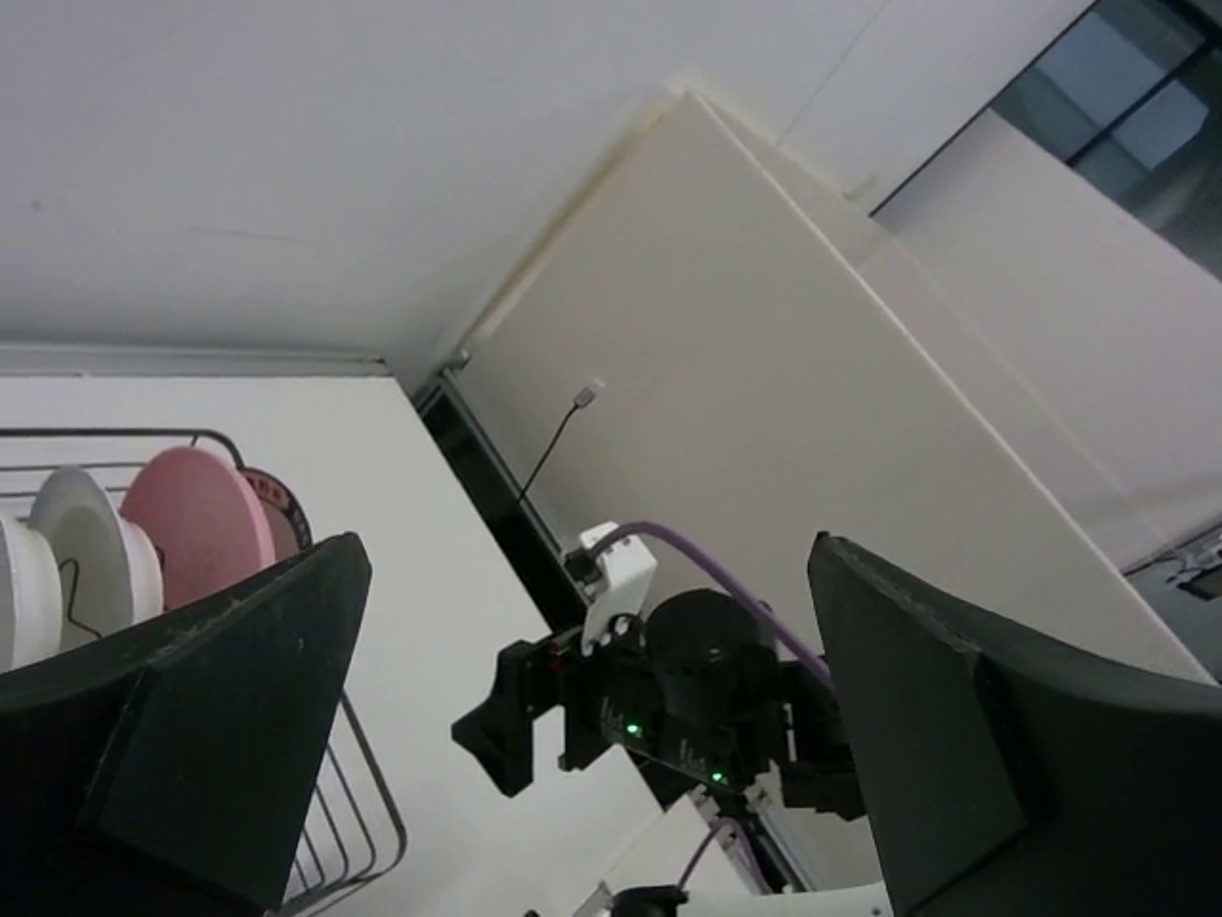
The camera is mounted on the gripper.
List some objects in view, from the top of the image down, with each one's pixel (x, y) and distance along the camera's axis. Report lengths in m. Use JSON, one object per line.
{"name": "pink plate", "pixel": [210, 532], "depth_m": 0.557}
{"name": "white plate", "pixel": [109, 572], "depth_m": 0.496}
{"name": "white plate", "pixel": [31, 606], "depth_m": 0.450}
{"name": "metal dish rack", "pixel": [354, 835], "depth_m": 0.640}

